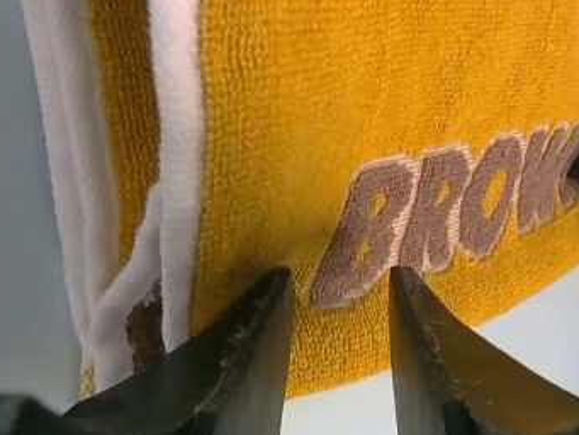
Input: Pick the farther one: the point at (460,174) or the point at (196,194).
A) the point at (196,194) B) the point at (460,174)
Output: B)
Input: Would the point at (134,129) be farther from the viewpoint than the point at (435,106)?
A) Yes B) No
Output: B)
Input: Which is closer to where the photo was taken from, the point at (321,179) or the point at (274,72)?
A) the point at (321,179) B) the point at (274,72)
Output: B)
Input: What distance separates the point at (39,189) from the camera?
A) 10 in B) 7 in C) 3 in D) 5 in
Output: D)
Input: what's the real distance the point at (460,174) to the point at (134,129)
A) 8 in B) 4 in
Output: B)
